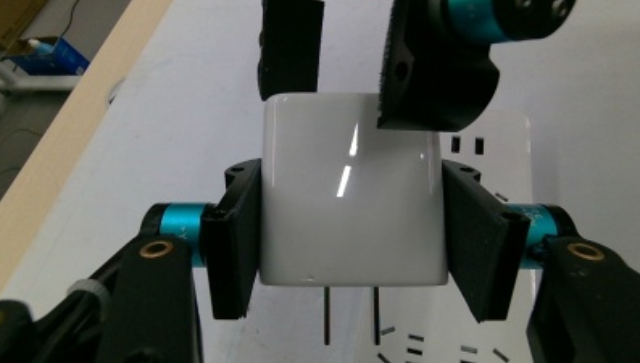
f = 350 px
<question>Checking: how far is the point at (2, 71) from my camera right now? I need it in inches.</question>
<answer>56.0 in</answer>
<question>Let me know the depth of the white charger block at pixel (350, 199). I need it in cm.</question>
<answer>9.1 cm</answer>
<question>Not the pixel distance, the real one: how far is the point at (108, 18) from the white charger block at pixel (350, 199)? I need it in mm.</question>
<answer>2004 mm</answer>
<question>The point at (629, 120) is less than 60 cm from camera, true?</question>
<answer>Yes</answer>
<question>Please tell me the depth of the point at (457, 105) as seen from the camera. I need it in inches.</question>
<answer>3.4 in</answer>
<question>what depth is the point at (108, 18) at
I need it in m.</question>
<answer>1.639 m</answer>
